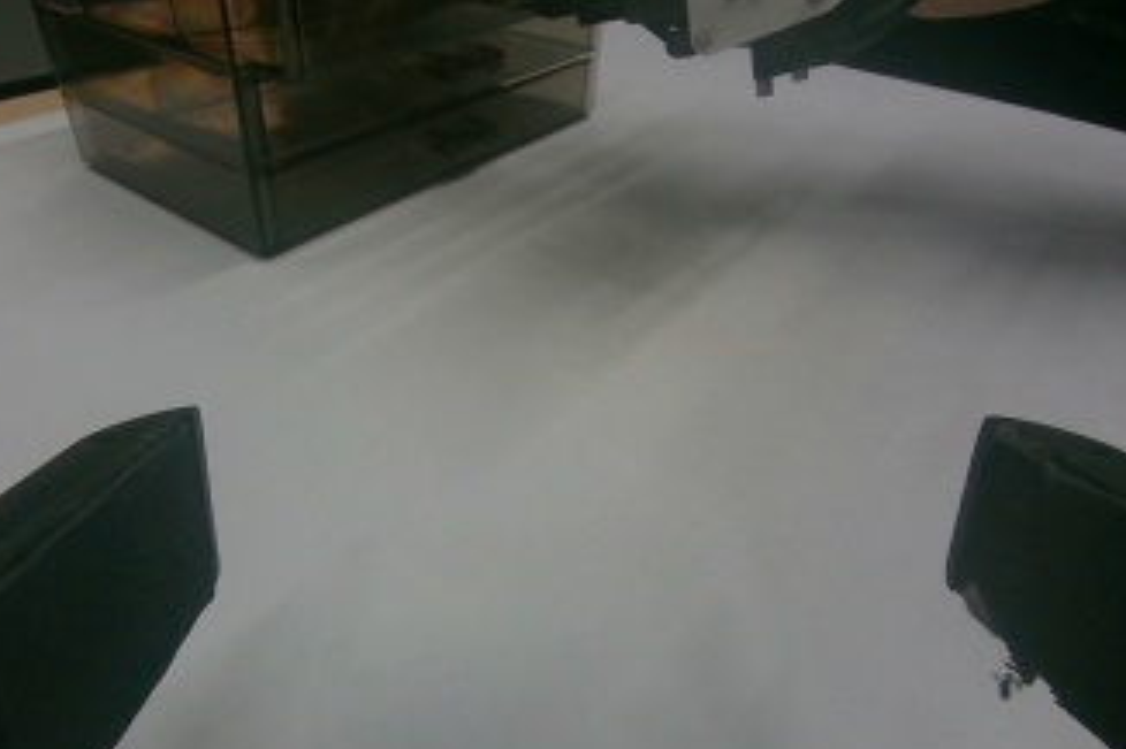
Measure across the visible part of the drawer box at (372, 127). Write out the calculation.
Physical size ≈ 23.4 cm
Edge pixels: (74, 127), (557, 127)
Size in the image = 557 - 74 = 483 px
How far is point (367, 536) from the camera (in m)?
0.19
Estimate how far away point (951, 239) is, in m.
0.34
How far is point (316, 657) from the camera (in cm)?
16.6
